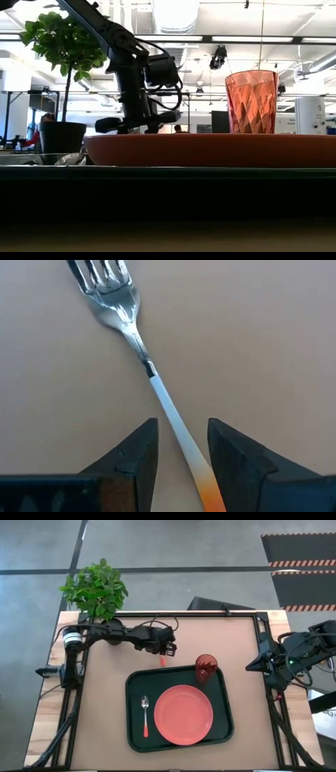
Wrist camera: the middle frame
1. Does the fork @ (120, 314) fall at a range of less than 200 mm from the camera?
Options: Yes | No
Yes
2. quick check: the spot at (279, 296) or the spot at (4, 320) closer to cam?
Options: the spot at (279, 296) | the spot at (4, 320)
the spot at (4, 320)
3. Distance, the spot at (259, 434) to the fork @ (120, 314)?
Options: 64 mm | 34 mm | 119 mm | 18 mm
119 mm
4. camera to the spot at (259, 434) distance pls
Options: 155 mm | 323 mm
155 mm
